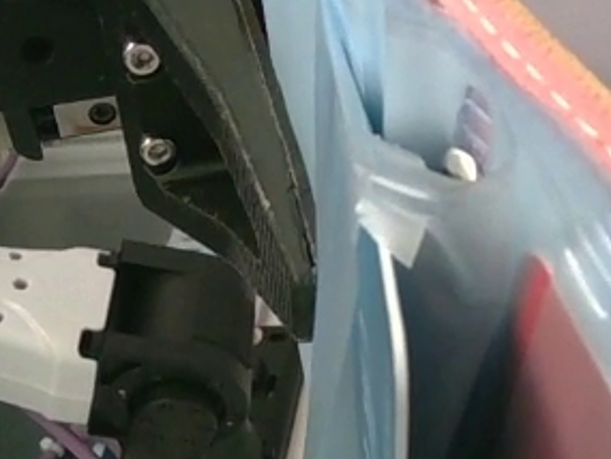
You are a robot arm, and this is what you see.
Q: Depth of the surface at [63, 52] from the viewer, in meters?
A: 0.187 m
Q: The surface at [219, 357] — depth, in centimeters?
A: 39.7 cm
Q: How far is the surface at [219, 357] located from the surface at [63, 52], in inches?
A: 9.0 in
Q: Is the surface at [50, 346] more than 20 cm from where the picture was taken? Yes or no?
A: yes
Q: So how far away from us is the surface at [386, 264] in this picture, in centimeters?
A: 7.8 cm
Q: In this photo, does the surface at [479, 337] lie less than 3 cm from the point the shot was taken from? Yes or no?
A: no
